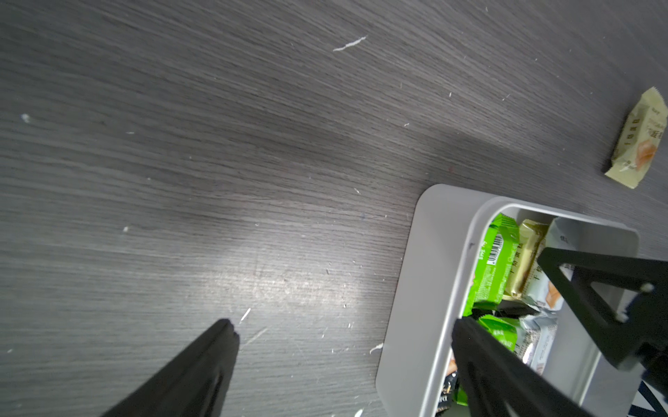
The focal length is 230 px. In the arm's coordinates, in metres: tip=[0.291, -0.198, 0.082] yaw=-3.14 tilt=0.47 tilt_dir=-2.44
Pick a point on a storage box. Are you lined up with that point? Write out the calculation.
Storage box: at (455, 212)
Going straight down, the gripper lands at: (300, 265)
Gap right in the picture ≈ 0.088 m
Gap up in the picture ≈ 0.036 m
Picture right, in the arm's axes = (cos(yaw), sin(yaw)) = (cos(-3.14), sin(-3.14)) = (-1.000, -0.002)
Picture up, in the arm's axes = (-sin(yaw), cos(yaw)) = (0.002, -1.000)
Move = gap right * picture right + gap up * picture up = 0.088 * (-1.000, -0.002) + 0.036 * (0.002, -1.000) = (-0.088, -0.036) m
Target = tip + move = (0.291, -0.198) + (-0.088, -0.036) = (0.203, -0.234) m
Distance to move = sqrt((-0.088)^2 + (-0.036)^2) = 0.095 m
Lined up (within 0.02 m)? 0.095 >= 0.02, so no
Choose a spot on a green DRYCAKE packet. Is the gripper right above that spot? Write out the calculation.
Green DRYCAKE packet: at (502, 236)
Going straight down, the gripper lands at: (300, 265)
Gap right in the picture ≈ 0.162 m
Gap up in the picture ≈ 0.007 m
Picture right, in the arm's axes = (cos(yaw), sin(yaw)) = (cos(-3.14), sin(-3.14)) = (-1.000, -0.002)
Picture up, in the arm's axes = (-sin(yaw), cos(yaw)) = (0.002, -1.000)
Move = gap right * picture right + gap up * picture up = 0.162 * (-1.000, -0.002) + 0.007 * (0.002, -1.000) = (-0.162, -0.007) m
Target = tip + move = (0.291, -0.198) + (-0.162, -0.007) = (0.129, -0.205) m
Distance to move = sqrt((-0.162)^2 + (-0.007)^2) = 0.162 m
Lined up (within 0.02 m)? 0.162 >= 0.02, so no
